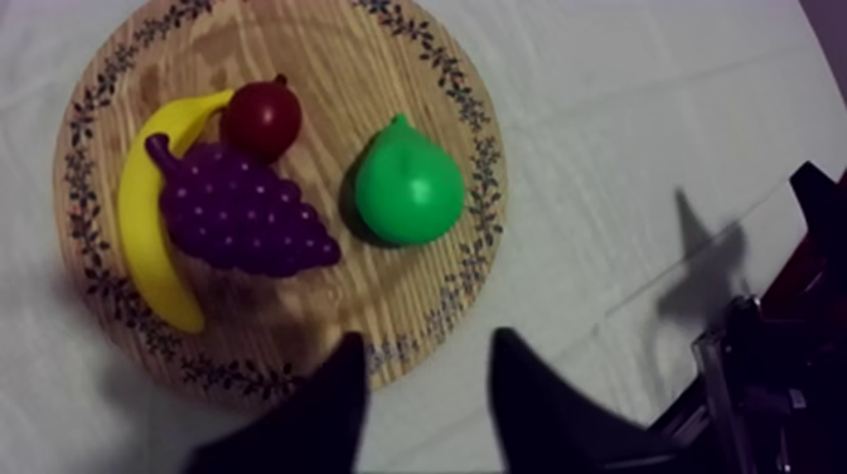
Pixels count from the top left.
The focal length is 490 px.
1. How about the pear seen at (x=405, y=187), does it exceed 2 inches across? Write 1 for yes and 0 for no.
1
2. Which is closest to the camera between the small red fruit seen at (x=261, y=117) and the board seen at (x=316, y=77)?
the small red fruit
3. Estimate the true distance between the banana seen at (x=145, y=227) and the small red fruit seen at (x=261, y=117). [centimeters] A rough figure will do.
Roughly 10 centimeters.
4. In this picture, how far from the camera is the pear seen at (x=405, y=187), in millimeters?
That's 285 millimeters.
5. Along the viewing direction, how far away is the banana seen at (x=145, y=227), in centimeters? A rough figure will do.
Roughly 25 centimeters from the viewpoint.
